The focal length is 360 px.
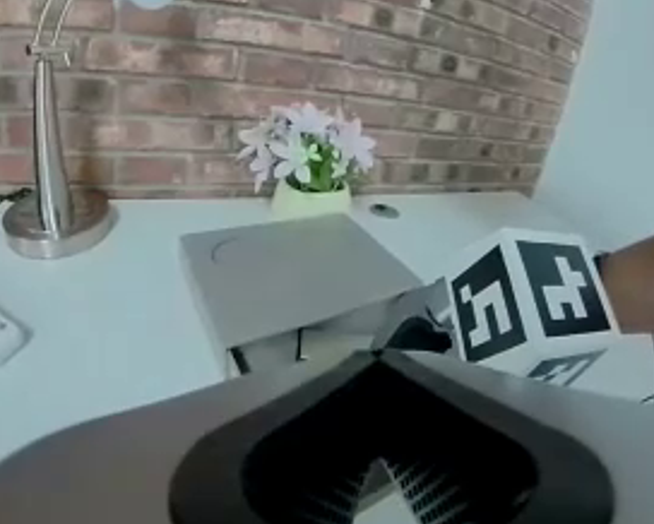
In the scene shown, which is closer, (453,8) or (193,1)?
(193,1)

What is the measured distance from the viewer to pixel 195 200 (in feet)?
1.98

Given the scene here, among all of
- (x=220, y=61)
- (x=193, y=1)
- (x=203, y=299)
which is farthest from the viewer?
(x=220, y=61)

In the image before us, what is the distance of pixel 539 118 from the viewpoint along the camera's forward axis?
78.9cm

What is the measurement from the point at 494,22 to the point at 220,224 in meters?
0.66

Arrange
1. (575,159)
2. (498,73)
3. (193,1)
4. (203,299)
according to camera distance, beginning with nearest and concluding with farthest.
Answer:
1. (203,299)
2. (193,1)
3. (498,73)
4. (575,159)

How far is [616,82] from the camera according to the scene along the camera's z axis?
25.61 inches

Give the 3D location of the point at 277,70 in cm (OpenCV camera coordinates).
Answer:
(-8.5, -29.9, 52.3)

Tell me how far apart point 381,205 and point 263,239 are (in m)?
0.32

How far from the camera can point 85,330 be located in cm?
35.1

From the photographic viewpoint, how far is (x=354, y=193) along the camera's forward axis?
719 millimetres

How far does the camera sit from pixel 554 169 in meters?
0.87

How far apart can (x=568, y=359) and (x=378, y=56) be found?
0.58m

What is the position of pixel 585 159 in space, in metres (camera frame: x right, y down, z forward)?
(0.675, -0.243, 0.782)

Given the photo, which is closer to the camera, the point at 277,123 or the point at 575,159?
the point at 277,123

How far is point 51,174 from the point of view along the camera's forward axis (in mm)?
410

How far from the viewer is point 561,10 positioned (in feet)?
2.02

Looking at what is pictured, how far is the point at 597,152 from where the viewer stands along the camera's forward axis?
0.75m

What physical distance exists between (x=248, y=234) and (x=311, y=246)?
8.0 centimetres

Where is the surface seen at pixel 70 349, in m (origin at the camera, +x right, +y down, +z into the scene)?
(-0.247, 0.093, 0.328)

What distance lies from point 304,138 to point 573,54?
799 millimetres

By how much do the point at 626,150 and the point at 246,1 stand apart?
891mm

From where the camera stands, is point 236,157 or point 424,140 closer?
point 236,157
